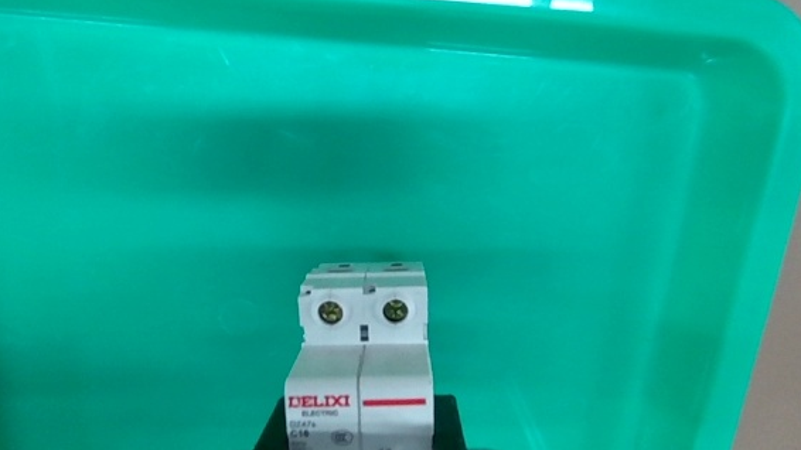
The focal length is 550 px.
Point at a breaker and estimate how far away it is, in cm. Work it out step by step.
Pixel: (360, 385)
Opposite edges: (286, 413), (434, 410)
Apparent size = √((434 − 286)² + (413 − 410)²) = 148 px
Physical size ≈ 3.6 cm
Distance from the camera = focal length × physical size / apparent size = 550 × 3.6 / 148 = 13.4 cm
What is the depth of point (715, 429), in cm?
20.3
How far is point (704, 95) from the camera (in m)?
0.193
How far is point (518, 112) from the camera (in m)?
0.198
